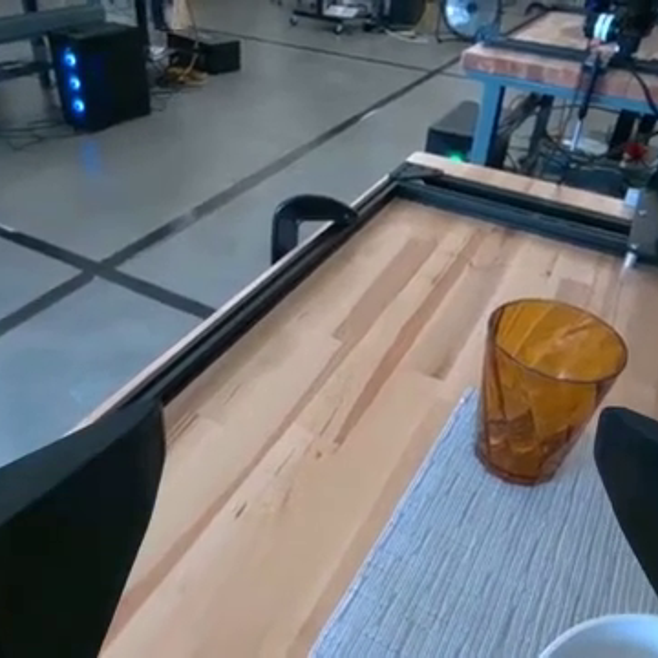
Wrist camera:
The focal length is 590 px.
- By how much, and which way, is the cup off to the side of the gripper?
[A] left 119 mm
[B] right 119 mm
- B
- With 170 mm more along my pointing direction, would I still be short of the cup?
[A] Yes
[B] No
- A
